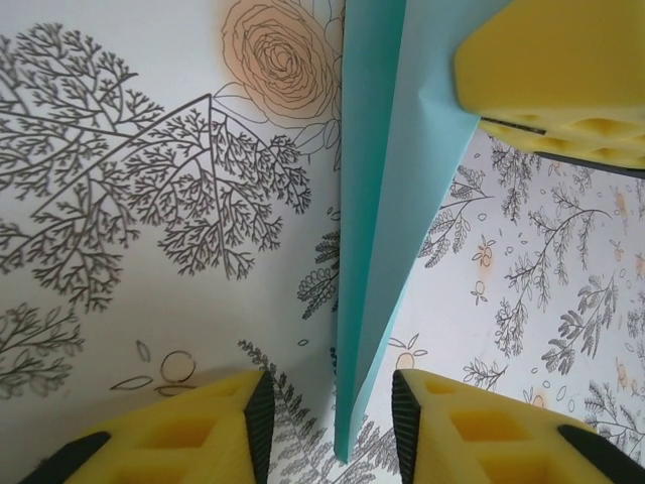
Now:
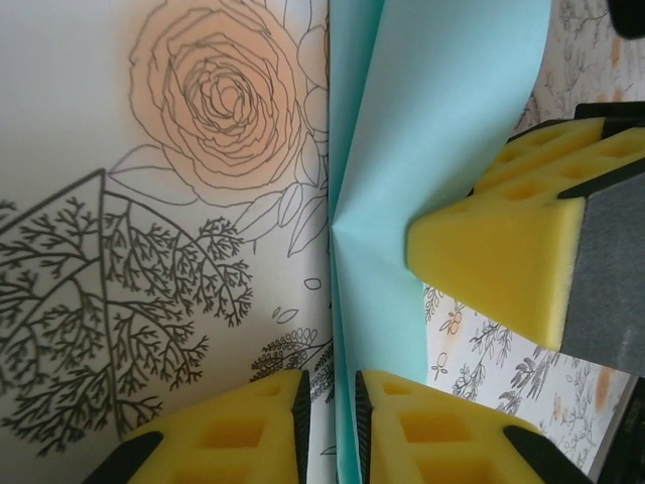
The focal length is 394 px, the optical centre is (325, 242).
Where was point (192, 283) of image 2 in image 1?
[269, 177]
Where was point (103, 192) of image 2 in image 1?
[210, 107]
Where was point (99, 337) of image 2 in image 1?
[211, 200]
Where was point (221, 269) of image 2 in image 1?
[287, 171]
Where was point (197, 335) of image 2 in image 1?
[274, 214]
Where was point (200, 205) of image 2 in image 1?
[269, 124]
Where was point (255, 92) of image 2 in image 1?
[299, 56]
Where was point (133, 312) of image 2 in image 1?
[231, 188]
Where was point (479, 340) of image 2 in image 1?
[514, 279]
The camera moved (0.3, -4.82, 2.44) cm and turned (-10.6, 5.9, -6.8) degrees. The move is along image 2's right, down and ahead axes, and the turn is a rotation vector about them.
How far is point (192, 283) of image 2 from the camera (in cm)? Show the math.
In image 1: (269, 177)
Lens distortion: small
Corrected for the turn = (269, 177) rotated by (10.6, -5.9, 6.8) degrees = (236, 87)
Shift in y = 87 − 283 = -196 px
Pixels from centre = 87 − 242 = -155 px
Depth = (focal length × move down − pixels from centre × move ahead) ÷ shift = (394 × (-4.82) − (-155) × 2.44) ÷ (-196) = (-1899.08 − (-378.2)) ÷ (-196) = -1520.88 ÷ (-196) = 7.8 cm
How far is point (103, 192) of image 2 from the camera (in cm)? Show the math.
In image 1: (210, 107)
Lens distortion: small
Corrected for the turn = (210, 107) rotated by (10.6, -5.9, 6.8) degrees = (175, -5)
Shift in y = -5 − 192 = -197 px
Pixels from centre = -5 − 242 = -247 px
Depth = (focal length × move down − pixels from centre × move ahead) ÷ shift = (394 × (-4.82) − (-247) × 2.44) ÷ (-197) = (-1899.08 − (-602.68)) ÷ (-197) = -1296.4 ÷ (-197) = 6.6 cm
